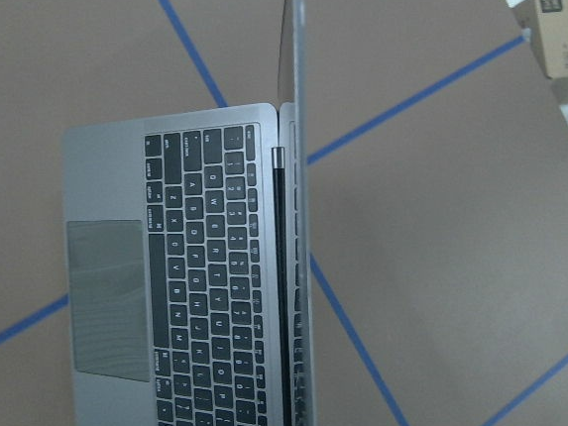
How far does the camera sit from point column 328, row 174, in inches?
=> Approximately 21.2 in.
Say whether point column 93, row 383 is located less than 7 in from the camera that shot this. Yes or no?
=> No.
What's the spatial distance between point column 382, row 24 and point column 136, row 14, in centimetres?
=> Approximately 28.8 cm.
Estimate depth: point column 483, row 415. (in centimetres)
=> Approximately 57.6 cm.
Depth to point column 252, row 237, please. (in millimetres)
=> Approximately 298 mm.
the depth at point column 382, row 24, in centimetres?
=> Approximately 56.2 cm.
